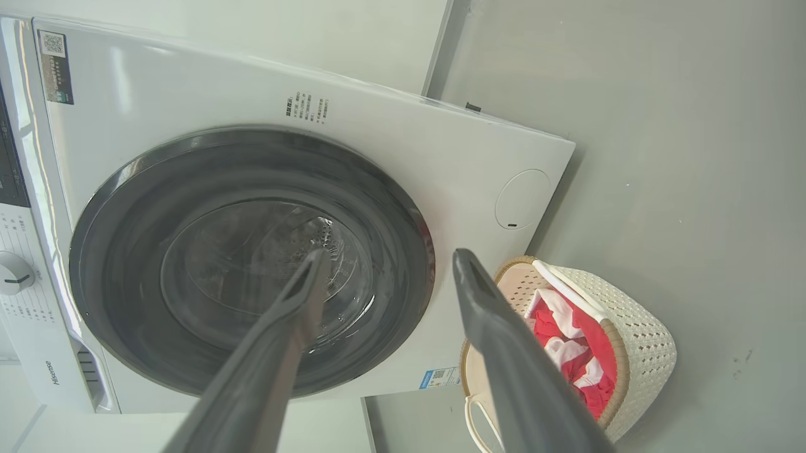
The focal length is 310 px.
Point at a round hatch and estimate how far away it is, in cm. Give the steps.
Pixel: (522, 199)
Opposite edges: (507, 229), (539, 170)
Size in pixels = sqrt((539 - 507)**2 + (229 - 170)**2) = 67 px
Real size ~ 10.9 cm
Depth = focal length * real size / size in pixels = 310 * 10.9 / 67 = 50.4 cm
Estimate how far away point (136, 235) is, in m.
0.359
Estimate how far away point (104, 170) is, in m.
0.333
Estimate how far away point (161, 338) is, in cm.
44.5
